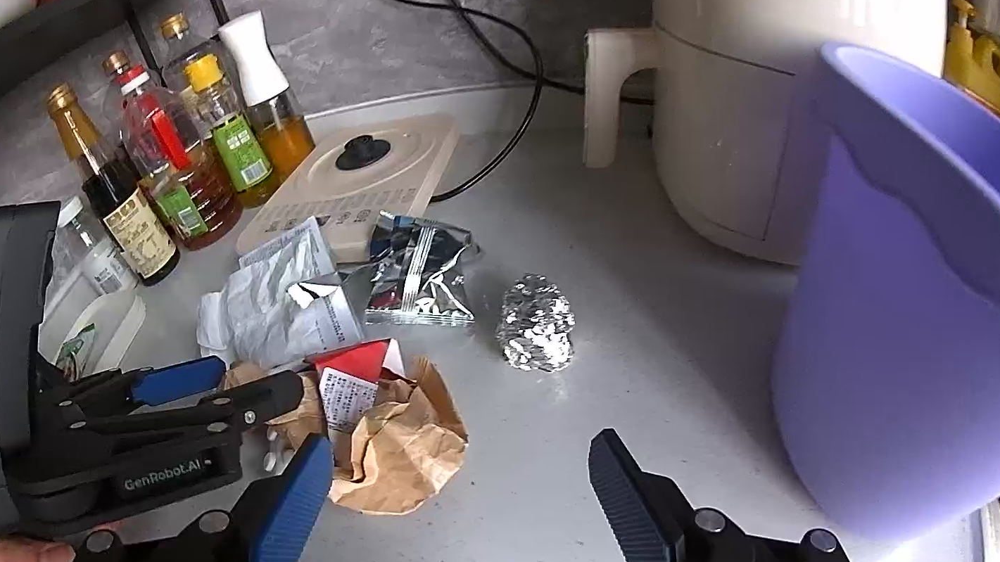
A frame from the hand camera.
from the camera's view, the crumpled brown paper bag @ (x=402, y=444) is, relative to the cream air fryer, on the left.
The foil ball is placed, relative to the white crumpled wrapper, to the right in this shot.
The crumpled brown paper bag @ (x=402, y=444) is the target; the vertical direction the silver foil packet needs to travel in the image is down.
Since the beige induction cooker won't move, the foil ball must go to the left in the image to meet it.
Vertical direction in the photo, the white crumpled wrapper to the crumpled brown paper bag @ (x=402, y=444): down.
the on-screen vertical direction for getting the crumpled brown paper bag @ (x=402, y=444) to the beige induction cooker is up
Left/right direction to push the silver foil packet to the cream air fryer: right.
